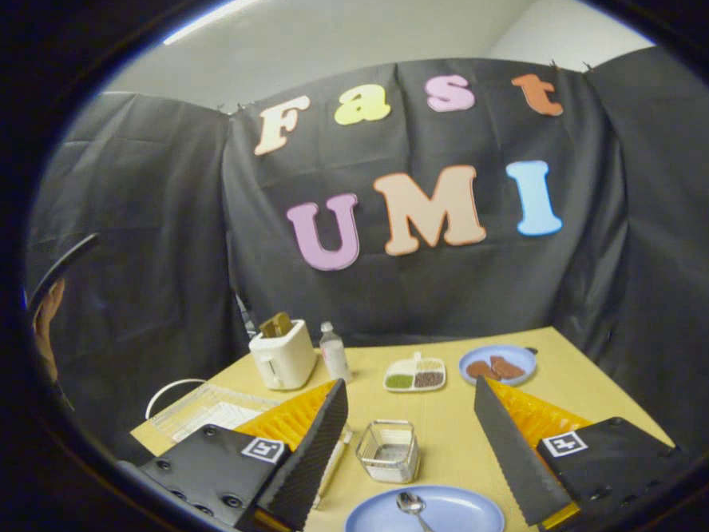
Operator: From the camera, how far is the surface at (194, 313) in m? Return JSON.
Robot: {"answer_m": 0.97}
Operator: How far are the surface at (207, 175) and the surface at (497, 317) from each other in m? Return JSON.
Robot: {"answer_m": 1.42}
Operator: I need to know which is nearer the camera, the surface at (477, 125) or the surface at (207, 175). Return JSON.
Robot: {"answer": "surface at (477, 125)"}
Operator: How far off is the surface at (392, 279) from whoever took this picture in m? Return JSON.
Robot: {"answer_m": 0.93}
Operator: Which is at a greater distance from the camera, the surface at (497, 317) or the surface at (236, 180)? Return JSON.
Robot: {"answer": "surface at (236, 180)"}
Operator: Could you work out the distance between the surface at (473, 292) and the surface at (392, 279) in m? Return JSON.
Robot: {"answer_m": 0.29}
